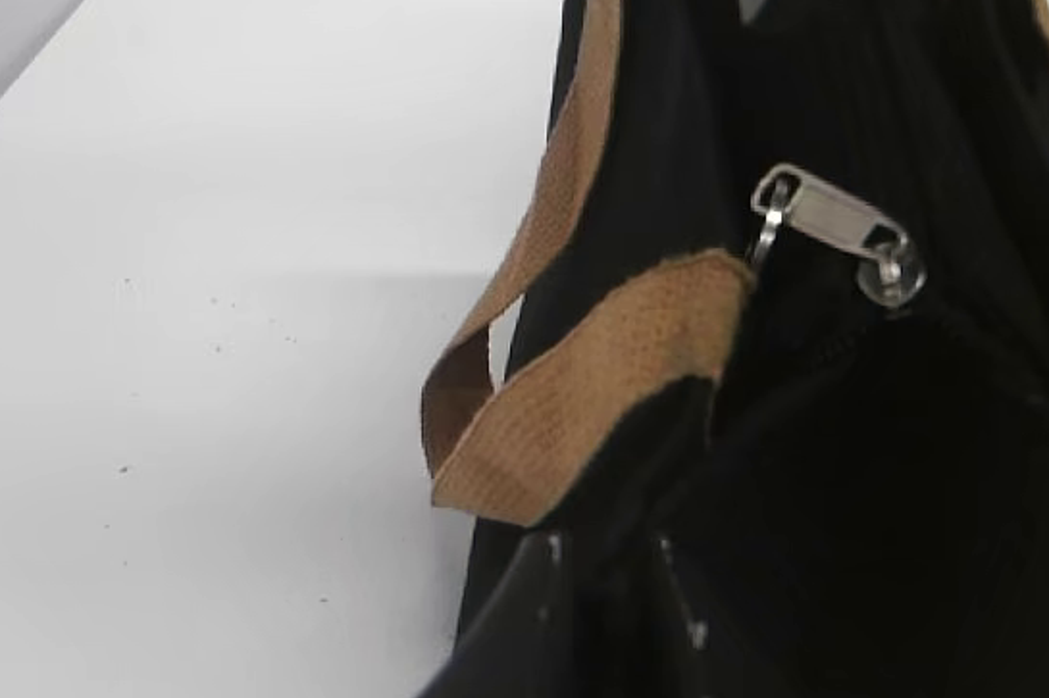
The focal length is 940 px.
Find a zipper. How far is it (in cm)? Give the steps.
Pixel: (792, 199)
Endpoints: (757, 214), (920, 259)
Apparent size = sqrt((920 - 757)^2 + (259 - 214)^2) = 169 px
Real size ≈ 2.5 cm
Depth = focal length * real size / apparent size = 940 * 2.5 / 169 = 13.9 cm
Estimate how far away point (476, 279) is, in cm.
40.4
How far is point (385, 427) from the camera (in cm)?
35.6
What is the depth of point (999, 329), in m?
0.130
